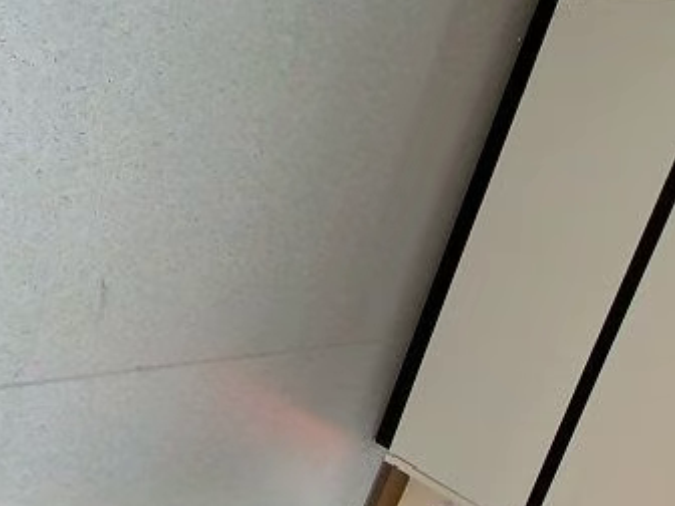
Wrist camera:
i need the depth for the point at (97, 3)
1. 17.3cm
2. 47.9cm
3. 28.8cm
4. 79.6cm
2. 47.9cm
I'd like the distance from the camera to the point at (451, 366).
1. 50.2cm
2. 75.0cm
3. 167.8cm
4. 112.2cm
4. 112.2cm
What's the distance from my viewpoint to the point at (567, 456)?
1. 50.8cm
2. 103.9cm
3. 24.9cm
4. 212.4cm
2. 103.9cm
